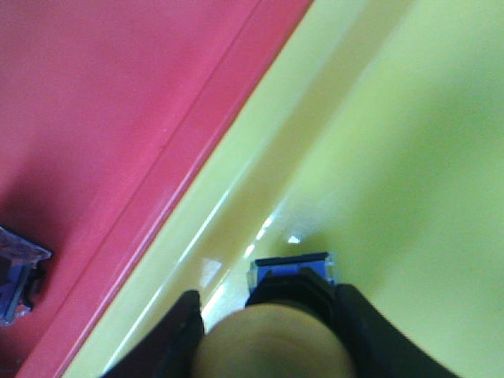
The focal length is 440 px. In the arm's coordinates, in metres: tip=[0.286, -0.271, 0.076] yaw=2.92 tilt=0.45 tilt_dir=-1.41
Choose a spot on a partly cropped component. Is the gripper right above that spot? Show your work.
Partly cropped component: pixel (13, 274)
Going straight down, the gripper lands at: (275, 322)
Offset right in the image: about -0.106 m
Offset up in the image: about 0.011 m
Image right, in the arm's axes = (cos(yaw), sin(yaw)) = (cos(2.92), sin(2.92)) = (-0.976, 0.220)
Image up, in the arm's axes = (-sin(yaw), cos(yaw)) = (-0.220, -0.976)
Move = offset right * image right + offset up * image up = -0.106 * (-0.976, 0.220) + 0.011 * (-0.220, -0.976) = (0.101, -0.034) m
Target = tip + move = (0.286, -0.271) + (0.101, -0.034) = (0.387, -0.305) m
Length of the move = sqrt(0.101^2 + (-0.034)^2) = 0.107 m
Lined up (within 0.02 m)? 0.107 >= 0.02, so no
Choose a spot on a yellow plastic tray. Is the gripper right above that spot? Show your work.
Yellow plastic tray: pixel (388, 146)
Going straight down, the gripper lands at: (275, 322)
Offset right in the image: about 0.036 m
Offset up in the image: about 0.055 m
Image right, in the arm's axes = (cos(yaw), sin(yaw)) = (cos(2.92), sin(2.92)) = (-0.976, 0.220)
Image up, in the arm's axes = (-sin(yaw), cos(yaw)) = (-0.220, -0.976)
Move = offset right * image right + offset up * image up = 0.036 * (-0.976, 0.220) + 0.055 * (-0.220, -0.976) = (-0.047, -0.046) m
Target = tip + move = (0.286, -0.271) + (-0.047, -0.046) = (0.239, -0.317) m
Length of the move = sqrt((-0.047)^2 + (-0.046)^2) = 0.066 m
Lined up (within 0.02 m)? 0.066 >= 0.02, so no
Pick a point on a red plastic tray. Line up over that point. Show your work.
Red plastic tray: pixel (112, 98)
Going straight down, the gripper lands at: (275, 322)
Offset right in the image: about -0.076 m
Offset up in the image: about 0.081 m
Image right, in the arm's axes = (cos(yaw), sin(yaw)) = (cos(2.92), sin(2.92)) = (-0.976, 0.220)
Image up, in the arm's axes = (-sin(yaw), cos(yaw)) = (-0.220, -0.976)
Move = offset right * image right + offset up * image up = -0.076 * (-0.976, 0.220) + 0.081 * (-0.220, -0.976) = (0.056, -0.096) m
Target = tip + move = (0.286, -0.271) + (0.056, -0.096) = (0.342, -0.367) m
Length of the move = sqrt(0.056^2 + (-0.096)^2) = 0.111 m
Lined up to begin with (within 0.02 m)? 0.111 >= 0.02, so no
